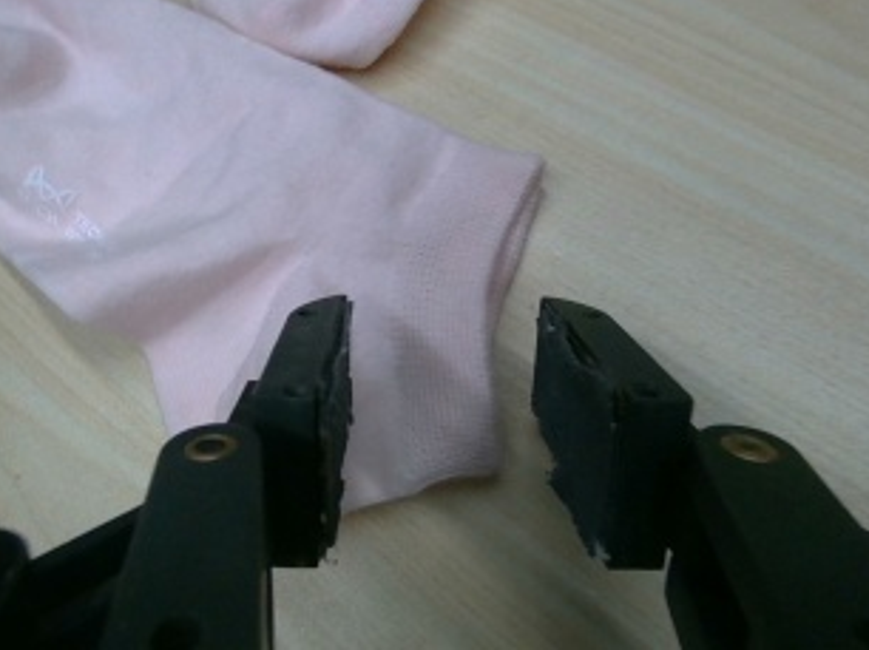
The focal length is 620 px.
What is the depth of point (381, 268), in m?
0.110
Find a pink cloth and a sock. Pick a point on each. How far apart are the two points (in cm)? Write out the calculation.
Pink cloth: pixel (194, 183), depth: about 12.6 cm
Sock: pixel (328, 15), depth: about 14.1 cm
Gap across the image: about 4.9 cm
Depth gap = 14.1 - 12.6 = 1.5 cm
Total distance = sqrt(gap across the image^2 + depth gap^2) = sqrt(4.9^2 + 1.5^2) = 5.1 cm
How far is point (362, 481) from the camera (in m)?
0.117
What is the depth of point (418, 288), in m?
0.113
